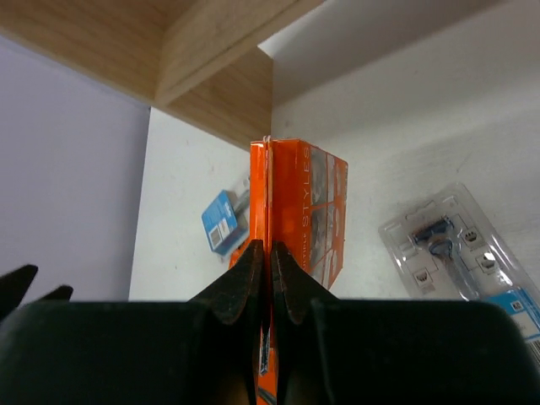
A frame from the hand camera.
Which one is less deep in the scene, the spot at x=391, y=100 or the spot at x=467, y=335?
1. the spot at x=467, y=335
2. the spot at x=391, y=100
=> 1
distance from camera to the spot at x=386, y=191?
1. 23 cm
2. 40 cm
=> 2
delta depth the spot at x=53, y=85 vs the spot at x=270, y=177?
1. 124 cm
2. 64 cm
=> 2
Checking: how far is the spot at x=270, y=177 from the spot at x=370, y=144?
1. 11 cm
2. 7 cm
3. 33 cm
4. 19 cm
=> 3
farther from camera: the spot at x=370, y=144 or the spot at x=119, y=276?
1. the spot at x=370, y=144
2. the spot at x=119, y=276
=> 2
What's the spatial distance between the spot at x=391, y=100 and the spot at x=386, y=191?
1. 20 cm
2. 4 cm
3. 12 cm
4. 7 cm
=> 3
